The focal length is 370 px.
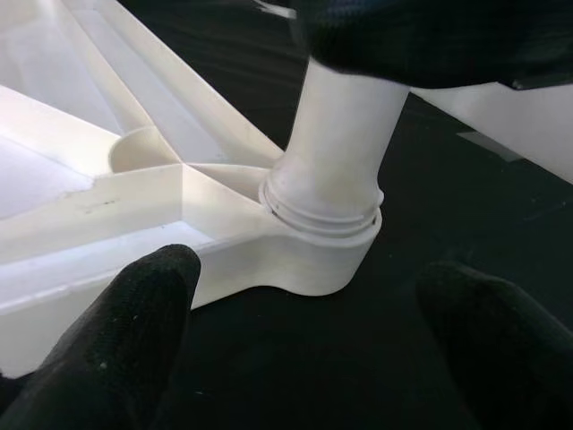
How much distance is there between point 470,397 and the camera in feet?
0.252

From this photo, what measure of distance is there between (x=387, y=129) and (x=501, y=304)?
0.266 ft

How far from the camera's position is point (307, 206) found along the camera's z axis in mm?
153

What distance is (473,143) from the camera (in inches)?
15.00

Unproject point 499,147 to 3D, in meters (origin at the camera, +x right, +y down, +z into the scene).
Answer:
(0.224, -0.071, 0.387)

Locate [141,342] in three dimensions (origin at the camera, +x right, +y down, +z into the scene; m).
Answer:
(-0.026, 0.023, 0.065)

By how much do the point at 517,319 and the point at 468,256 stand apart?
7.52 inches

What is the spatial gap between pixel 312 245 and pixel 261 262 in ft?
0.088

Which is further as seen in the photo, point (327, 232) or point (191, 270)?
point (327, 232)

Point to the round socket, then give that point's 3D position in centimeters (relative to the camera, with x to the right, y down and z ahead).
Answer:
(317, 236), at (1.2, 1.0, 15.7)

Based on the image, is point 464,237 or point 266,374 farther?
point 464,237

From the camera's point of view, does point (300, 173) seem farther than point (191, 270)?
Yes

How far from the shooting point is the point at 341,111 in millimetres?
128

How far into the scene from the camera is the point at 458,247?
248 mm

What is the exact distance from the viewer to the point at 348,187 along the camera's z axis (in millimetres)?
149

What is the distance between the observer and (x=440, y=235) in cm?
25.5

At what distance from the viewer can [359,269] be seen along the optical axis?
209mm

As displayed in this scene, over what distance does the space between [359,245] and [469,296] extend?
0.085m
